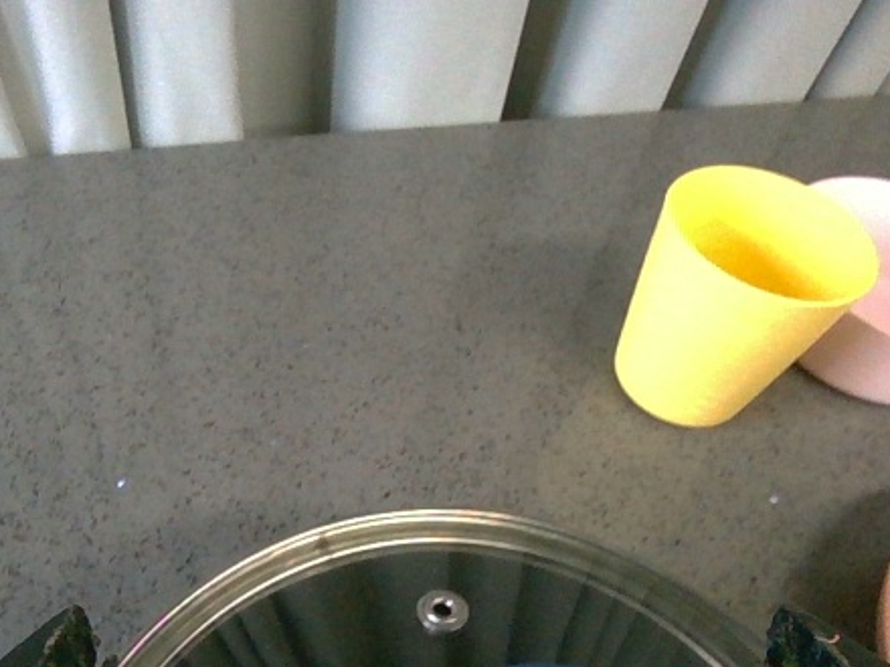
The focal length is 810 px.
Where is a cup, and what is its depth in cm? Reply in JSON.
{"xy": [759, 259], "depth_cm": 32.2}
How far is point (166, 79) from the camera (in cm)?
39.6
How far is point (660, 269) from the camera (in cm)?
29.5
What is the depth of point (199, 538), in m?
0.283
